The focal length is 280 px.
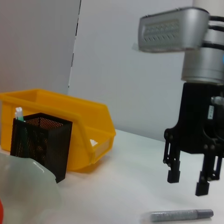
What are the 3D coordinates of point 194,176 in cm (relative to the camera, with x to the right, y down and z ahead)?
(18.3, 14.3, 63.4)

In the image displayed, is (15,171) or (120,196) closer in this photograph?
(15,171)

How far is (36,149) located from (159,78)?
1.690 feet

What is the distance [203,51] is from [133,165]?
0.343 m

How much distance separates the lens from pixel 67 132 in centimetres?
48.2

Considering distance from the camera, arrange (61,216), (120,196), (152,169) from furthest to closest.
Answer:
(152,169) → (120,196) → (61,216)

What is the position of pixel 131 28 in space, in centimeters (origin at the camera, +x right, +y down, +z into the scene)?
(5.9, -24.8, 84.9)

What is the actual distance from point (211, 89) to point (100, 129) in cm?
31.0

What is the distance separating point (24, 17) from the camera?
2.118ft

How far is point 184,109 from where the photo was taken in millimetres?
408

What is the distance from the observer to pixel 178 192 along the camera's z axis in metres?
0.547

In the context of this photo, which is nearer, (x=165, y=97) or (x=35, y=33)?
(x=35, y=33)

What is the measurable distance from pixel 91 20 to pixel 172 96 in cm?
33.7

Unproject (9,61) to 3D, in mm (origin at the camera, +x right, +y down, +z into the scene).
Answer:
(-228, -113, 637)

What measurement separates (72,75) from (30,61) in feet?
0.725

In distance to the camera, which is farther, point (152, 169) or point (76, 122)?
point (152, 169)

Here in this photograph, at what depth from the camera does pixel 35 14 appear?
26.83 inches

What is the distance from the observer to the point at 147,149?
75.6cm

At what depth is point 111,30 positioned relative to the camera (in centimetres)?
86.2

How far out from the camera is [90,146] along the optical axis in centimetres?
51.6

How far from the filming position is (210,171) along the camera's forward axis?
0.393m

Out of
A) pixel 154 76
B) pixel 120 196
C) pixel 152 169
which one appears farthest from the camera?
pixel 154 76

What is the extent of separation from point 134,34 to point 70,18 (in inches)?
7.60
